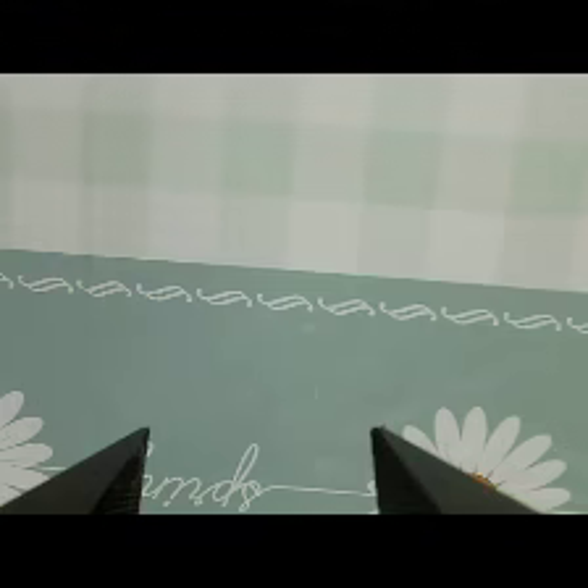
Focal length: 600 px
Operator: What's the depth to the spot at (528, 179), in meters? Reply in plain English.
Robot: 0.328m, roughly.
Operator: Tell me the distance between the camera and the spot at (253, 219). Use meters. Reply in plain English.
Robot: 0.341m from the camera.
Operator: Figure out the depth difference between the spot at (534, 174) and the closer spot at (137, 452)
Use meters. Reply in plain English.
Robot: It's 0.148m deeper.
Operator: Depth reading at the spot at (132, 295), in meters? Reply in plain English.
Robot: The camera is 0.354m from the spot at (132, 295).
Operator: What distance separates the spot at (132, 295) from the spot at (253, 219), in meters? Reply in plain English.
Robot: About 0.084m.
Operator: Give me the depth of the spot at (127, 413). Use meters. Reply in plain English.
Robot: I'd estimate 0.368m.
